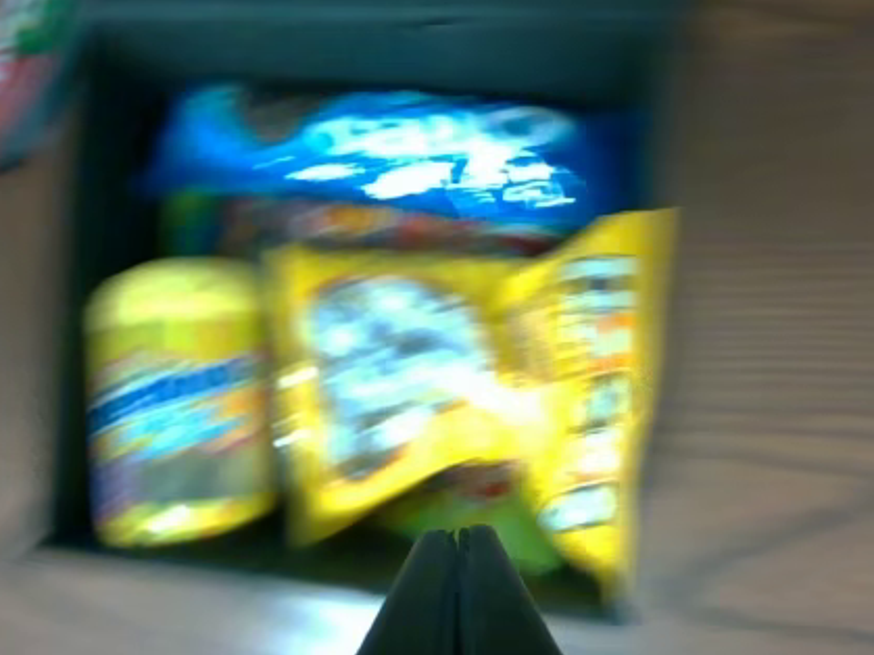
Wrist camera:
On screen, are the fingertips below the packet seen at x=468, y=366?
yes
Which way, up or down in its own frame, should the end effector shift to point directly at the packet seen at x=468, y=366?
down
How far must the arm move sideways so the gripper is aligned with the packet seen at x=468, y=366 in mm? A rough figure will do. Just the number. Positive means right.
6
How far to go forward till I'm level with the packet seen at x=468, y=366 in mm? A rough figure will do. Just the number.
130
